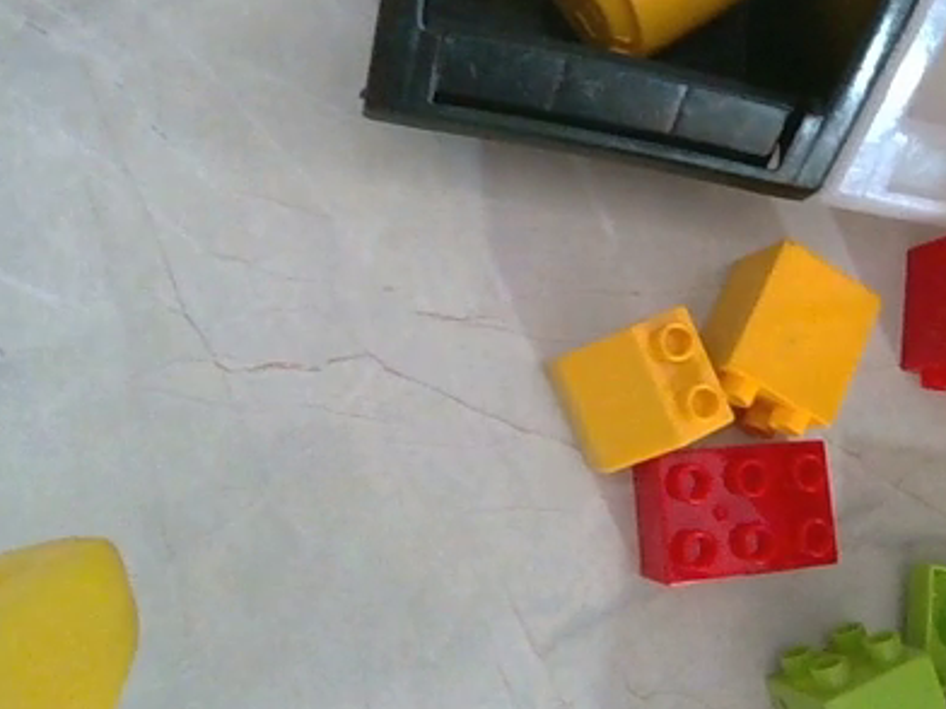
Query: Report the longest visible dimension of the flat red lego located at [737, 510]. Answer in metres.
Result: I make the flat red lego located at [737, 510] about 0.051 metres.
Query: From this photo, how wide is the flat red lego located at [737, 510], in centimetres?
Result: Something like 3.1 centimetres.
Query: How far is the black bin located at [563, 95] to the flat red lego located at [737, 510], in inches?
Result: Close to 4.4 inches.
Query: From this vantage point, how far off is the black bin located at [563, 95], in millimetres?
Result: That's 231 millimetres.
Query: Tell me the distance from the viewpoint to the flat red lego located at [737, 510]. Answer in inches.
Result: I'd estimate 9.4 inches.
